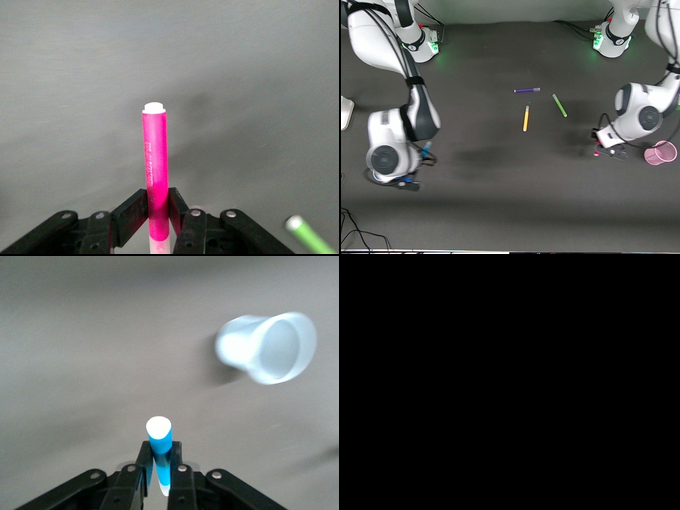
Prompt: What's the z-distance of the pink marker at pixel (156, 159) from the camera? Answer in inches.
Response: 5.2

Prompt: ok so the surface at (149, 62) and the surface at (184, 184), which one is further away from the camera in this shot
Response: surface at (184, 184)

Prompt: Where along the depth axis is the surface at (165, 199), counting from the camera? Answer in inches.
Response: 5.6

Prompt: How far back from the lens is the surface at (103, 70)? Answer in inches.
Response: 8.2

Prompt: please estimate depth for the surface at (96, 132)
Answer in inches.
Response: 8.7

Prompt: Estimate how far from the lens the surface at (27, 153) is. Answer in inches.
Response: 8.7

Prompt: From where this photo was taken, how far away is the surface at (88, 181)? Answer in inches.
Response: 9.2

